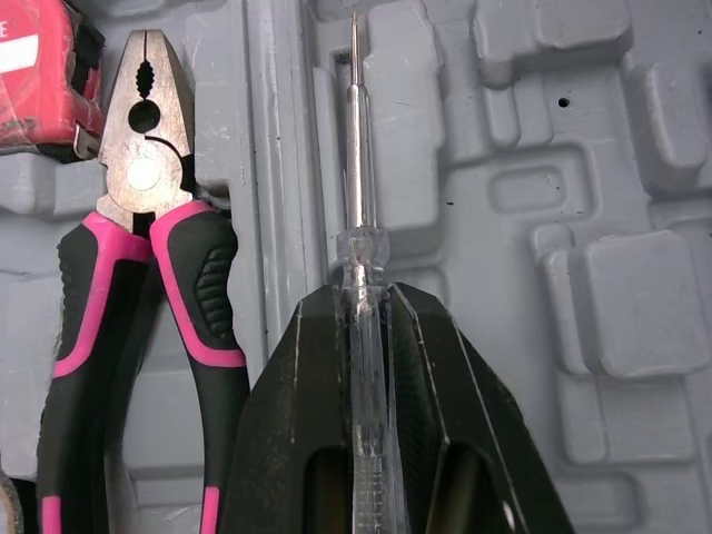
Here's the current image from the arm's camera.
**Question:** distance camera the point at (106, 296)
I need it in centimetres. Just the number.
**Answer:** 10.9

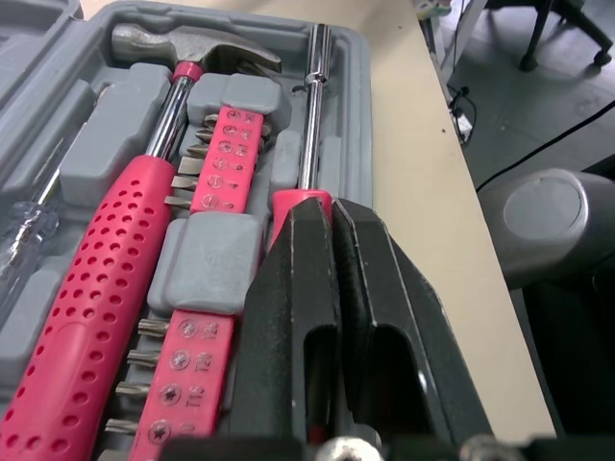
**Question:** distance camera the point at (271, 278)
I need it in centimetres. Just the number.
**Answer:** 7.1

